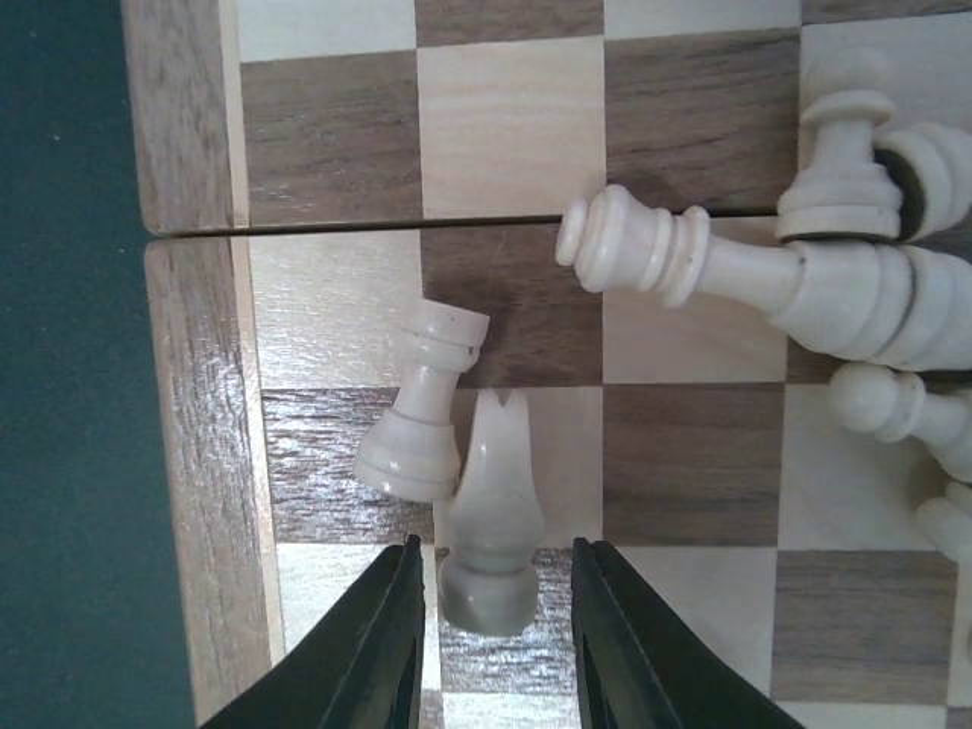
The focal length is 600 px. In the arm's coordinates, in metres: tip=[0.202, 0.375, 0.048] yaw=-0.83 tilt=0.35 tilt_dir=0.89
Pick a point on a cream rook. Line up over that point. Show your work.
Cream rook: at (427, 398)
Spot straight below the gripper: (497, 572)
Error right in the picture ≈ -0.010 m
Error up in the picture ≈ 0.029 m
Picture right, in the arm's axes = (cos(yaw), sin(yaw)) = (cos(-0.83), sin(-0.83)) = (0.675, -0.738)
Picture up, in the arm's axes = (-sin(yaw), cos(yaw)) = (0.738, 0.675)
Move = error right × picture right + error up × picture up = -0.010 × (0.675, -0.738) + 0.029 × (0.738, 0.675) = (0.015, 0.027) m
Goal = tip + move = (0.202, 0.375) + (0.015, 0.027) = (0.217, 0.402) m
Distance to move = √(0.015² + 0.027²) = 0.031 m
Already lined up (within 0.02 m)? 0.031 ≥ 0.02, so no
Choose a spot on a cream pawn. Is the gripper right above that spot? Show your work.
Cream pawn: at (843, 152)
Spot straight below the gripper: (497, 572)
Error right in the picture ≈ 0.051 m
Error up in the picture ≈ 0.065 m
Picture right, in the arm's axes = (cos(yaw), sin(yaw)) = (cos(-0.83), sin(-0.83)) = (0.675, -0.738)
Picture up, in the arm's axes = (-sin(yaw), cos(yaw)) = (0.738, 0.675)
Move = error right × picture right + error up × picture up = 0.051 × (0.675, -0.738) + 0.065 × (0.738, 0.675) = (0.082, 0.006) m
Goal = tip + move = (0.202, 0.375) + (0.082, 0.006) = (0.284, 0.381) m
Distance to move = √(0.082² + 0.006²) = 0.082 m
Lined up (within 0.02 m)? 0.082 ≥ 0.02, so no
